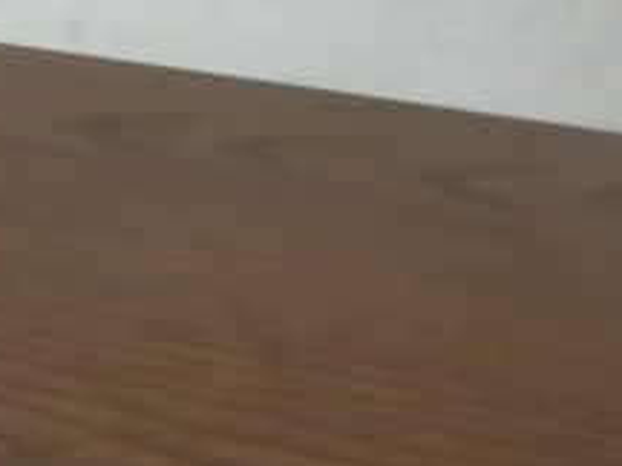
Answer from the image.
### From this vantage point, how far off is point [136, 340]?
around 37.3 centimeters

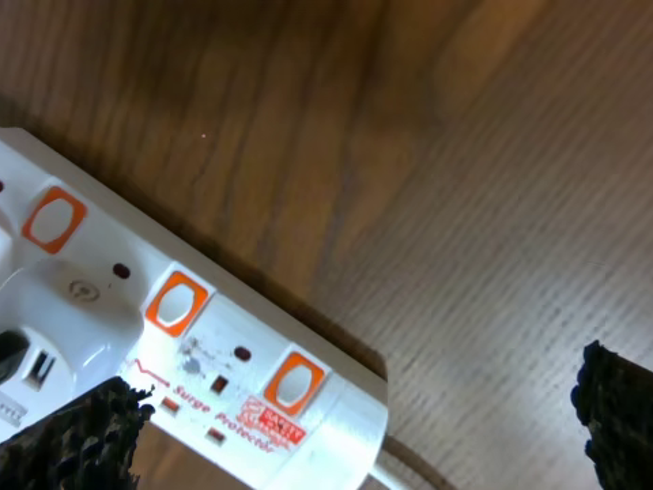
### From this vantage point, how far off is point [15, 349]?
around 13.1 centimeters

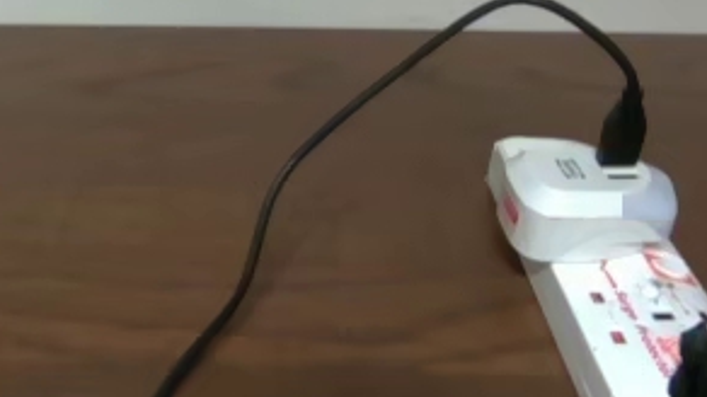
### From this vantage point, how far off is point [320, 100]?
around 51.5 centimeters

